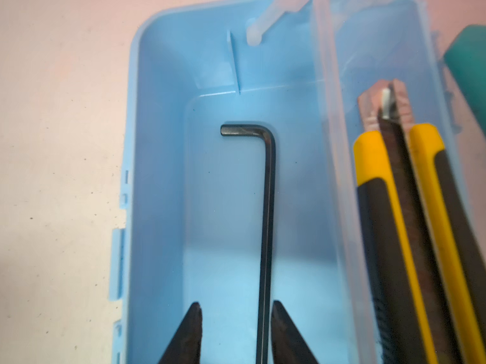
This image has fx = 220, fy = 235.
1. Suppose the yellow-and-black utility knife at (402,232) is dragged straight away from the black hex key at (268,215). Which way does it move in the camera's view, left or right?
Right.
2. To get the yellow-and-black utility knife at (402,232) farther from the gripper, should someone slide it left or right in the camera image?
Right.
3. Suppose you skip the yellow-and-black utility knife at (402,232) except when it is nearer the camera than the black hex key at (268,215). Do you skip the yellow-and-black utility knife at (402,232)?
No.
4. Suppose the black hex key at (268,215) were placed in the yellow-and-black utility knife at (402,232)'s spot. Would it appear smaller in the camera image than it does now?
No.
